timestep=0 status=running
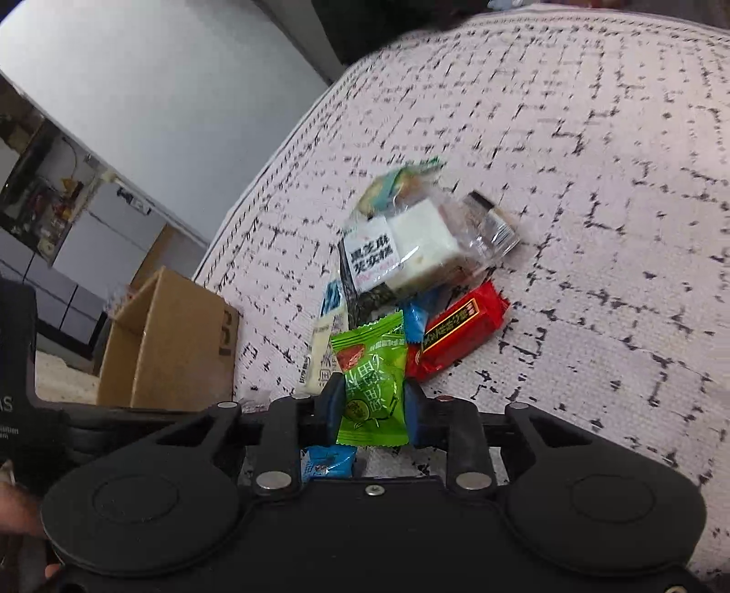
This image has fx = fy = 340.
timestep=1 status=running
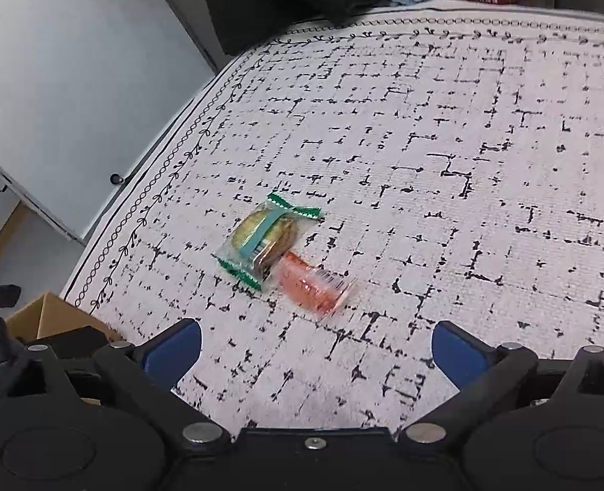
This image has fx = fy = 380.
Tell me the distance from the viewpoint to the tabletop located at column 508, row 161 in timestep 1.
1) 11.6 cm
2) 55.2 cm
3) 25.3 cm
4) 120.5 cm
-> 3
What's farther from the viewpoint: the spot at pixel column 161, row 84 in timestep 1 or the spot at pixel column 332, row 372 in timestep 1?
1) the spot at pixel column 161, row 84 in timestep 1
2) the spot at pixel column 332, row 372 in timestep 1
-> 1
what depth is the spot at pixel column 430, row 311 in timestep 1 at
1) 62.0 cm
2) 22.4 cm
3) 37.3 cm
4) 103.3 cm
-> 2
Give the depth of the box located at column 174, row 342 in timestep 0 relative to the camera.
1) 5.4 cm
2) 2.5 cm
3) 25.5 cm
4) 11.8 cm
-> 3
